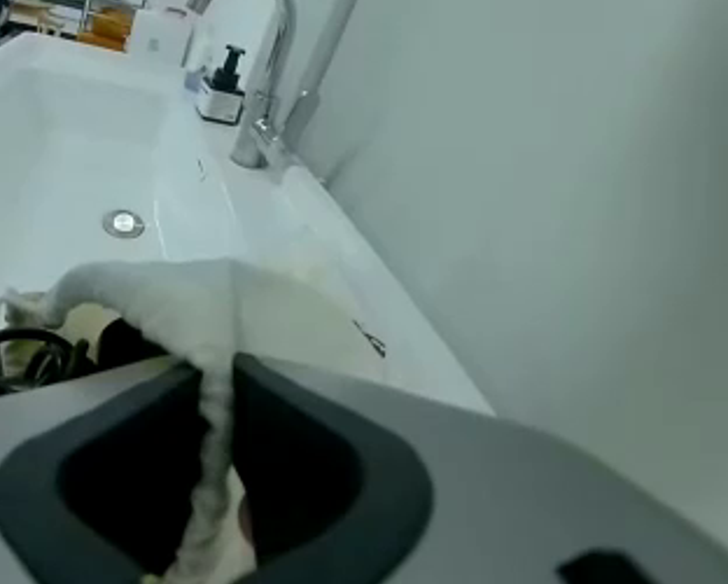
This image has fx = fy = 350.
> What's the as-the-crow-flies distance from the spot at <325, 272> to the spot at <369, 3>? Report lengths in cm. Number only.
56.3
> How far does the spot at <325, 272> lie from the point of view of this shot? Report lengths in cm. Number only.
32.6
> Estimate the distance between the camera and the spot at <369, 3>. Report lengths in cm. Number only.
54.7
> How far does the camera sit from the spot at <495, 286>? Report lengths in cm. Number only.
42.0
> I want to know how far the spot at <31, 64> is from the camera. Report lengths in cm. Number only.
36.0
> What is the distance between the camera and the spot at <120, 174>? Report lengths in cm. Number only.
49.1
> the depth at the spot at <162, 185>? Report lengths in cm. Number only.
50.6
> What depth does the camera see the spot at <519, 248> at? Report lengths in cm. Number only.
40.1
